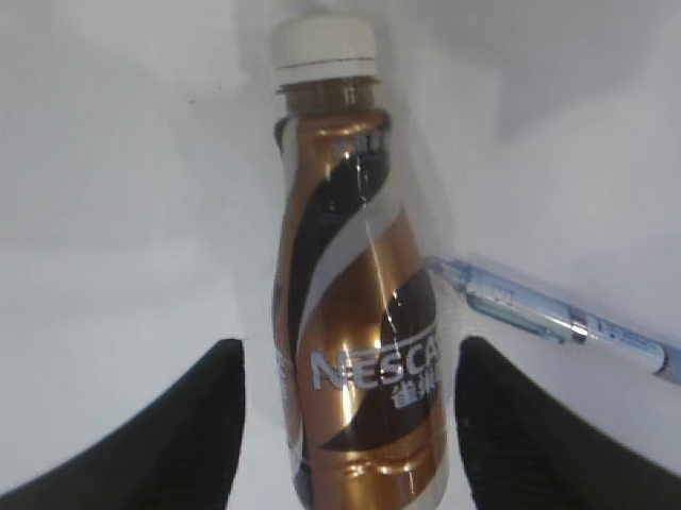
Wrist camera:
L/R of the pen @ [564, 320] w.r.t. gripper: right
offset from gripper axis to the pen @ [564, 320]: right: 82mm and down: 29mm
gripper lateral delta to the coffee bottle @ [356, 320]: right: 2mm
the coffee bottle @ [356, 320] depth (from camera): 154mm
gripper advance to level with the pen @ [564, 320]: 76mm
